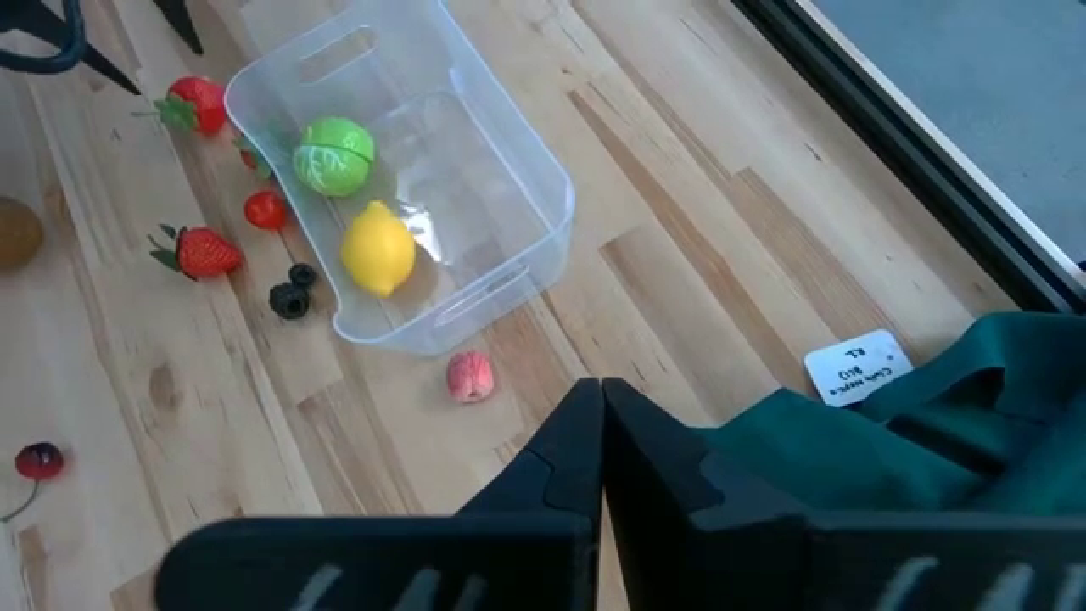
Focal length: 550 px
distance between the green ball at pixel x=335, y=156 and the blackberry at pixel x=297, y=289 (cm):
9
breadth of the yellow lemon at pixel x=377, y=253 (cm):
5
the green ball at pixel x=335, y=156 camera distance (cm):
36
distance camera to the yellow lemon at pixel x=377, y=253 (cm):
34
